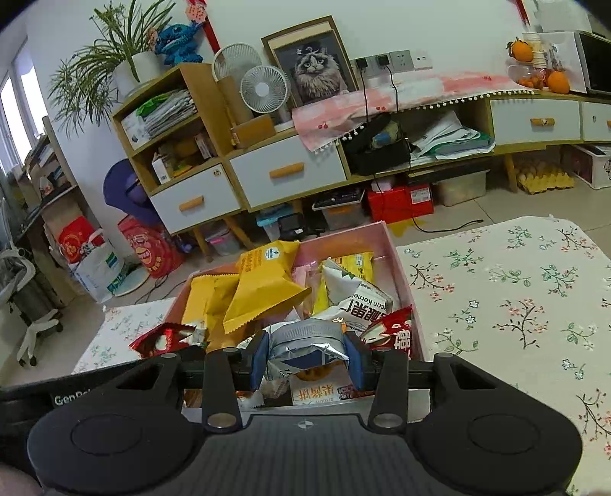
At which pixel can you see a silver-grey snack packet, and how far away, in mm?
(306, 338), 121 mm

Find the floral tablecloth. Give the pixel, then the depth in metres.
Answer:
[516,305], 0.196 metres

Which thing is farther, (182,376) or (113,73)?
(113,73)

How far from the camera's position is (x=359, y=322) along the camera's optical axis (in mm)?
191

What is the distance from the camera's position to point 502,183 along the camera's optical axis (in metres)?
0.918

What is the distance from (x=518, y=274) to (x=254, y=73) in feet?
3.234

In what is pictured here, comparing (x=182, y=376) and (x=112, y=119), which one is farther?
(x=112, y=119)

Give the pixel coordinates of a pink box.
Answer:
[386, 244]

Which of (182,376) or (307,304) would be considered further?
(307,304)

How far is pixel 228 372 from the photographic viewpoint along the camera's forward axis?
0.078 metres

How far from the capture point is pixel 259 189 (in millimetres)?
953

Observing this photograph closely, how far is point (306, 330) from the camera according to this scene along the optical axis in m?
0.125

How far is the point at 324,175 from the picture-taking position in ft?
2.960

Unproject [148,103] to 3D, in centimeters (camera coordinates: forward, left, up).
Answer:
(76.4, 56.2, 59.1)

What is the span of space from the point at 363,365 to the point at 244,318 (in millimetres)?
137

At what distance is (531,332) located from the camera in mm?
170

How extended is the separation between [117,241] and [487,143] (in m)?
1.926

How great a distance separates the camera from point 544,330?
165 millimetres

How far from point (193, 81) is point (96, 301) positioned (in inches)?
55.37

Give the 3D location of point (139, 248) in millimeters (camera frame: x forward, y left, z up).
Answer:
(1215, 818, 102)
